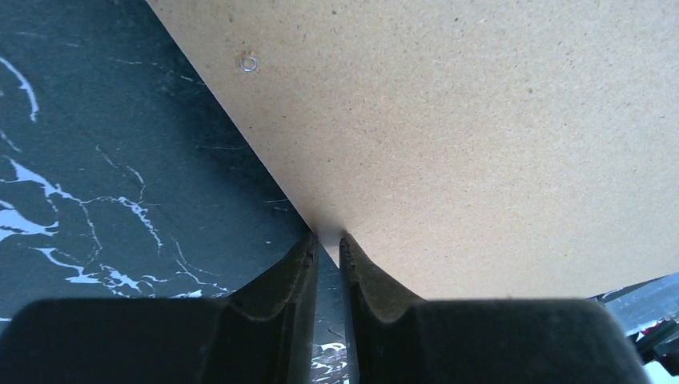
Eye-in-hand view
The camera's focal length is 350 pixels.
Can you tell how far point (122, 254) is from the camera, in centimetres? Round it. roughly 12 cm
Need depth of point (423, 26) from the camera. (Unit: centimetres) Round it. roughly 9 cm
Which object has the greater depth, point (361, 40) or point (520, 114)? point (520, 114)
